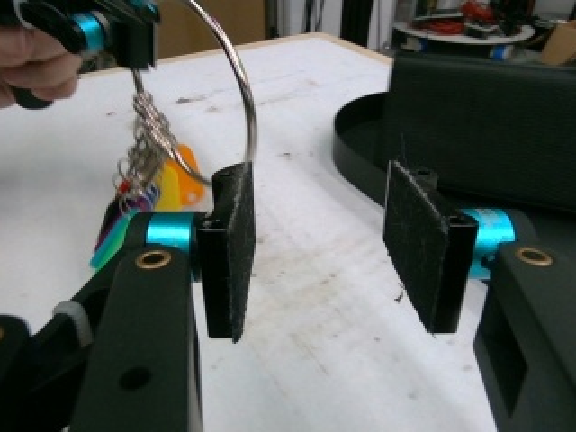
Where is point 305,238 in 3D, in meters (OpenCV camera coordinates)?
(0.012, 0.015, 0.265)

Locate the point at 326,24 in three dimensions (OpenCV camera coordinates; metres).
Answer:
(0.139, -0.688, 1.397)

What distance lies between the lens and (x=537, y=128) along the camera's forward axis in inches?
10.51

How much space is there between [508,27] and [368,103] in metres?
3.048

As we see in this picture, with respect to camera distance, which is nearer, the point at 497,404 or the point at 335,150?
the point at 497,404

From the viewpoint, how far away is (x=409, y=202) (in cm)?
9.9

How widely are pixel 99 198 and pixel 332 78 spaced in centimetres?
33.1

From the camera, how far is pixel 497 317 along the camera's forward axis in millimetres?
76

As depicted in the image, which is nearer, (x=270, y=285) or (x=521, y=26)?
(x=270, y=285)

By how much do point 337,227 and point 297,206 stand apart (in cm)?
3.6

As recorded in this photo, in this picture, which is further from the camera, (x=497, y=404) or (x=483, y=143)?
(x=483, y=143)

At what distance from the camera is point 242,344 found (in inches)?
7.92

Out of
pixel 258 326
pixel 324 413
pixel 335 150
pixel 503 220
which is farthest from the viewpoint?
pixel 335 150

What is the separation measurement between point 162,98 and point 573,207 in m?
0.412

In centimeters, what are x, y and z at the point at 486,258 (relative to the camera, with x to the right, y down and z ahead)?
(4.3, 0.9, 8.4)

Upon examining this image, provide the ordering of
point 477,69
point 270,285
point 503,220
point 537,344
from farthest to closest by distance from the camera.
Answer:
point 477,69
point 270,285
point 503,220
point 537,344

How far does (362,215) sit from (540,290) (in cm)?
22.1

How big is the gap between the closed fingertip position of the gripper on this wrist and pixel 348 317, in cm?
11.5

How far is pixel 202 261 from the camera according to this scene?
0.083 metres

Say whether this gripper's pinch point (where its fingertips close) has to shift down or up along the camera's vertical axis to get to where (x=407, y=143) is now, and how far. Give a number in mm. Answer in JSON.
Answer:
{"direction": "up", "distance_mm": 64}

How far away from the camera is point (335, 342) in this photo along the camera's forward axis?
0.661ft

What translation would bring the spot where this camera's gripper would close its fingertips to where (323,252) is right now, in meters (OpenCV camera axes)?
(0.014, 0.015, 0.141)

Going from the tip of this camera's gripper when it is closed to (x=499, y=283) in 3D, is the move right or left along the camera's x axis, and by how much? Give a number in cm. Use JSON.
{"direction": "right", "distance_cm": 3.0}

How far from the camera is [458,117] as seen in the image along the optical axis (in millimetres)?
283

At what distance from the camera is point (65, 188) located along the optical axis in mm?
311

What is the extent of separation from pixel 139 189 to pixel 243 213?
14.0cm

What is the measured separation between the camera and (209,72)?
0.520m
